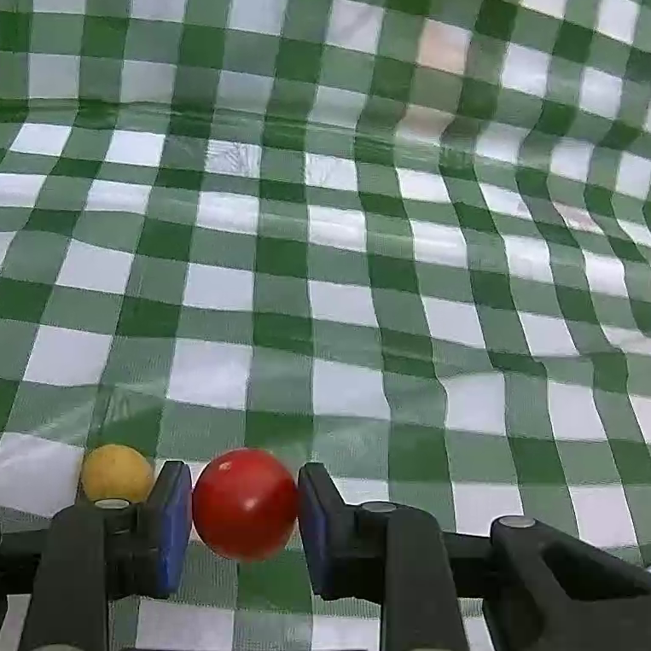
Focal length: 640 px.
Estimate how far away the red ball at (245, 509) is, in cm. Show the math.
Physical size ≈ 2.7 cm
Endpoints: (245, 449), (245, 560)
Size in the image = 560 − 449 = 111 px
Distance = focal length × physical size / size in the image = 640 × 2.7 / 111 = 15.6 cm
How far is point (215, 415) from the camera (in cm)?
25.3
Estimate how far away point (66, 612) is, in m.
0.069
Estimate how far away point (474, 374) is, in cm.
28.8
